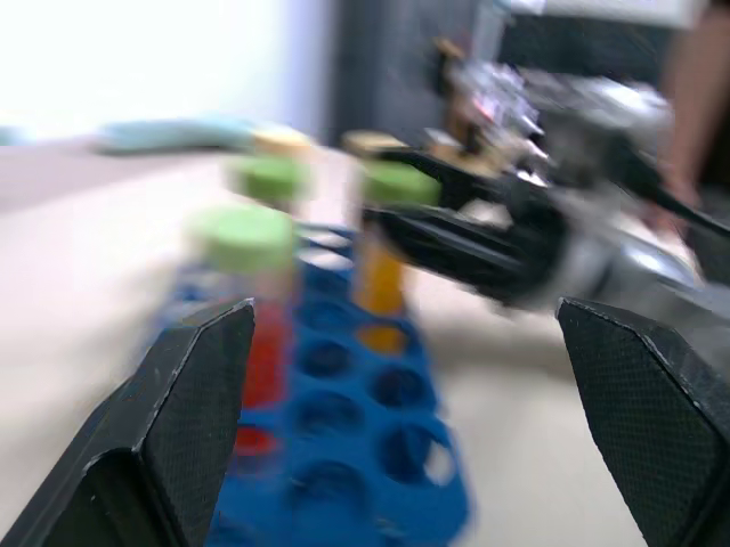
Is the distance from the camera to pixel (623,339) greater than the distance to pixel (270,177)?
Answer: no
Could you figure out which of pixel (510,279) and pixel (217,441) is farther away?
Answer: pixel (510,279)
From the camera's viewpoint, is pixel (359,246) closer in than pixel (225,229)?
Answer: no
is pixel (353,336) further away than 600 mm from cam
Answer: no
